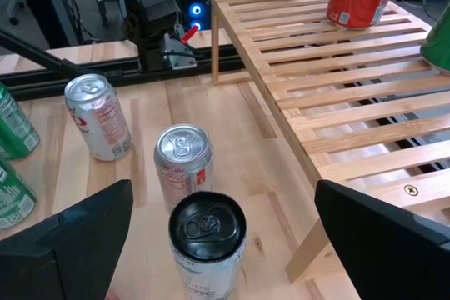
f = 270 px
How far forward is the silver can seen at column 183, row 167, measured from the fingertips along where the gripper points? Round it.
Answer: Approx. 6 inches
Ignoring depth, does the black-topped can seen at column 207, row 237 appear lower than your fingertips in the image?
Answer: Yes
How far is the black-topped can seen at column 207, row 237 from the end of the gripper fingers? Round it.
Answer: Approx. 3 inches
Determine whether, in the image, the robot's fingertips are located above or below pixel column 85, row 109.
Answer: Below
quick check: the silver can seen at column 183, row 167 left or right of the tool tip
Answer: Left
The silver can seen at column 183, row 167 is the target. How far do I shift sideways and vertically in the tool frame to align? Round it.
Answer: Left 1 inch, then down 2 inches
